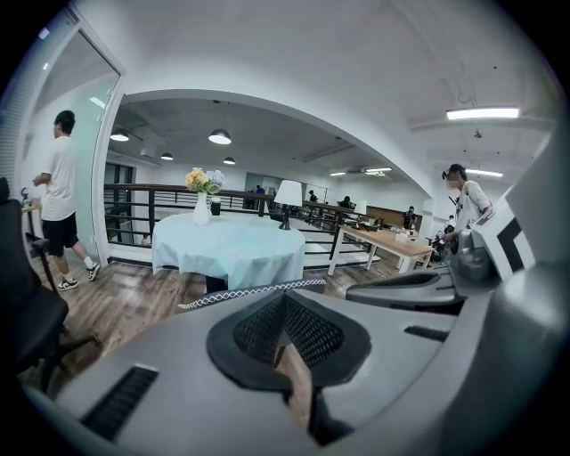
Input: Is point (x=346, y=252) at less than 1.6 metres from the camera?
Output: no
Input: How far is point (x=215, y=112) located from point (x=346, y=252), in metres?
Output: 4.88
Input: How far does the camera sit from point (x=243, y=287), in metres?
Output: 0.49
